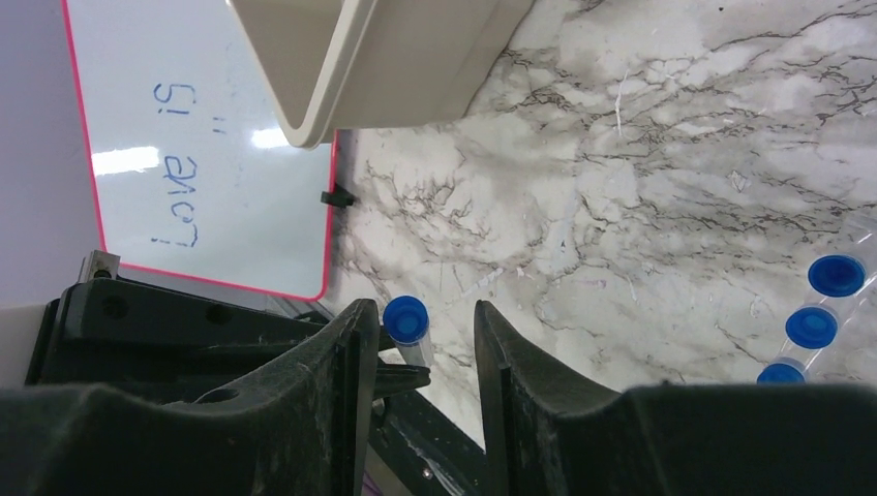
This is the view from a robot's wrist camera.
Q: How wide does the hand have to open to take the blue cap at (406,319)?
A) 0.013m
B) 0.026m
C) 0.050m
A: A
